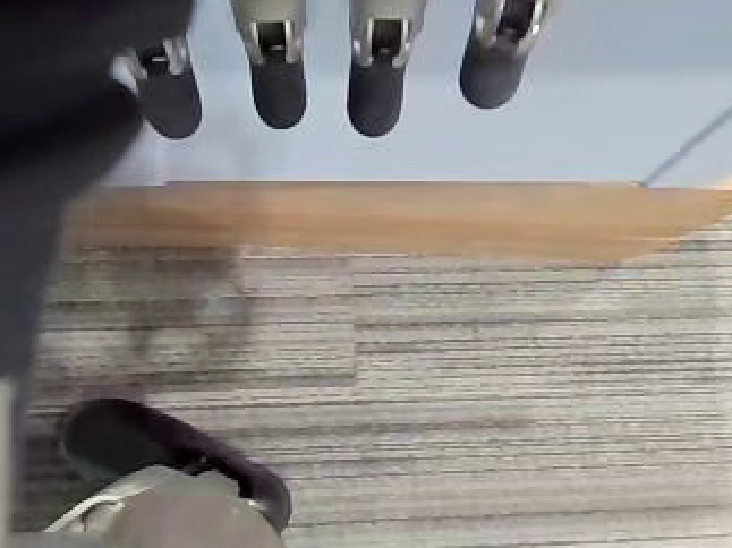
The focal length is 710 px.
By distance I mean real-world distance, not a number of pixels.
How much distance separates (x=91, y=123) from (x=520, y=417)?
592mm

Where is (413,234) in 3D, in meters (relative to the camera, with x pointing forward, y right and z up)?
(0.587, 0.038, 0.032)

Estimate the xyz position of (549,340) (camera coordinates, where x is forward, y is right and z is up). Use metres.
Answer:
(0.640, 0.155, -0.056)

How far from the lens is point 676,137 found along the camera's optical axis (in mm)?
383

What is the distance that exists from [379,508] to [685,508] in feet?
0.83

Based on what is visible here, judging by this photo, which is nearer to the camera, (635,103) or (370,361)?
(635,103)

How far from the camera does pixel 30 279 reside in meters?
0.08

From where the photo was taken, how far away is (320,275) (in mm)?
608

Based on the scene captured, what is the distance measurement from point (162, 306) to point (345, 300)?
0.15 metres

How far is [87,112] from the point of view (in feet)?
0.22

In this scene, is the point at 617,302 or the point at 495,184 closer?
the point at 495,184

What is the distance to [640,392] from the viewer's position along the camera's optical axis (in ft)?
2.13

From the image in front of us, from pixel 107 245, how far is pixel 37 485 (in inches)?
7.63

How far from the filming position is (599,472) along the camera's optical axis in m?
0.63

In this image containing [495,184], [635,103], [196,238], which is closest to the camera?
[635,103]

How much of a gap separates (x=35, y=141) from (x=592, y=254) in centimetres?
62.9

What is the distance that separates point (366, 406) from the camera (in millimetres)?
599

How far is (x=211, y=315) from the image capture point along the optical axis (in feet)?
1.91

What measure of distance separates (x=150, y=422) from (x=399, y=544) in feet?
0.72

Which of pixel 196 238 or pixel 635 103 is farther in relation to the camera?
pixel 196 238

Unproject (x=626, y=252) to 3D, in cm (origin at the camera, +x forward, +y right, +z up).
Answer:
(64.5, 22.1, 2.0)

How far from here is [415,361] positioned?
61.4 cm

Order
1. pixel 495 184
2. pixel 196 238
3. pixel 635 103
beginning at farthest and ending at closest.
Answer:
pixel 196 238
pixel 495 184
pixel 635 103
